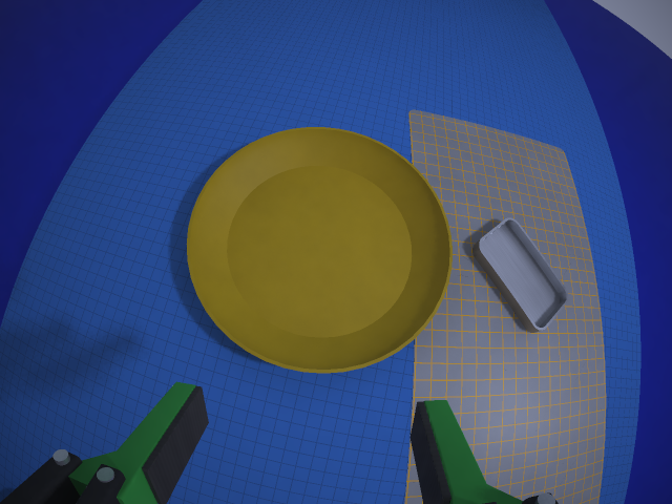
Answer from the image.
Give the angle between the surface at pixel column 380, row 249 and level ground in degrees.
0
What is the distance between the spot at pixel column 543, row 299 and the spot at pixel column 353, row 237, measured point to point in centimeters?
22
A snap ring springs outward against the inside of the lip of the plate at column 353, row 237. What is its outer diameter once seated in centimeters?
23
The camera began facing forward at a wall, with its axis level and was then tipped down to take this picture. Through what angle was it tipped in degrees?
67
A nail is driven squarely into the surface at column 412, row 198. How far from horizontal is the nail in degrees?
51
